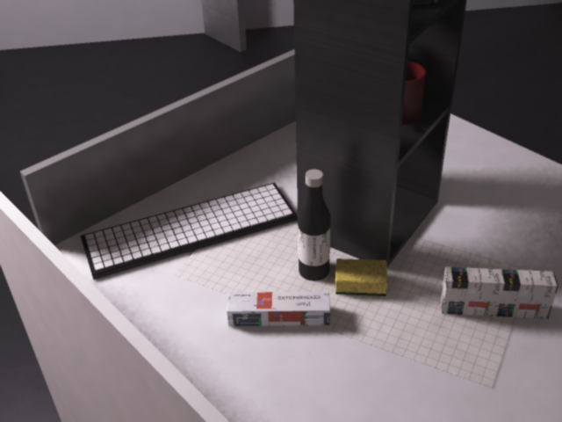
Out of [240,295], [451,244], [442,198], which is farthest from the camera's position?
[442,198]

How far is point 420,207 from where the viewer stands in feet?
4.886

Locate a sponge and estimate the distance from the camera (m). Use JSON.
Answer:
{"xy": [361, 277], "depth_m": 1.298}

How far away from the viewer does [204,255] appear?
1.411 m

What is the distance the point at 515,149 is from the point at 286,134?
21.67 inches

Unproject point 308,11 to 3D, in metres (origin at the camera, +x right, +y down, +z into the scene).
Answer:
(0.045, -0.320, 1.131)

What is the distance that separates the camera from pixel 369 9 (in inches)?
41.97

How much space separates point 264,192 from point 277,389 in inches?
19.93

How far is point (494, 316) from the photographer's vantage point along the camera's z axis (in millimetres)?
1262

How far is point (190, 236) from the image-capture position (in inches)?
56.28

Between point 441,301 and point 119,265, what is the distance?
61.7cm

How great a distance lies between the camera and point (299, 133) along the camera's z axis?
4.238 feet

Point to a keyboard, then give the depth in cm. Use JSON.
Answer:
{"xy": [185, 229], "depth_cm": 144.7}

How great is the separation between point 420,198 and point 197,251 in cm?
49.0

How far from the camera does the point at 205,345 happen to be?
123.3cm

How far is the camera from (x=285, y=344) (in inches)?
48.38

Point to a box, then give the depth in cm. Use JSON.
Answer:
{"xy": [498, 292], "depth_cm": 122.4}

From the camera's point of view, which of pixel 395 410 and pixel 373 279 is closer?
pixel 395 410

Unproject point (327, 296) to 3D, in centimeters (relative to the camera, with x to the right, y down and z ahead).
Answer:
(8.4, 15.3, 125.8)

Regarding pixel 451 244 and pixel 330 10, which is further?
pixel 451 244
